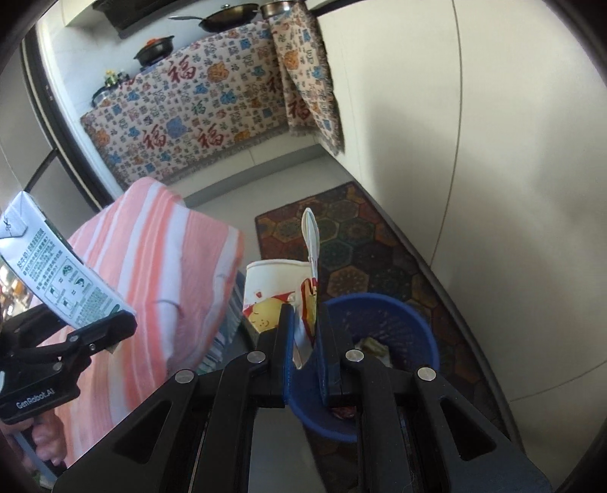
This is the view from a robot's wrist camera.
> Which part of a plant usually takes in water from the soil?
The roots
> How far does the dark rug at (360, 243) sit from the point at (159, 258) in mm?
Roughly 633 millimetres.
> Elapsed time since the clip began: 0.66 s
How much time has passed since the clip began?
0.66 s
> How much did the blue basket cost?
I can't tell its price from the photo.
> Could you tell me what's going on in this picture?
In a kitchen, a black gripper holds a crumpled paper cup over a blue basket on a patterned rug, while a second gripper at the left holds a carton.
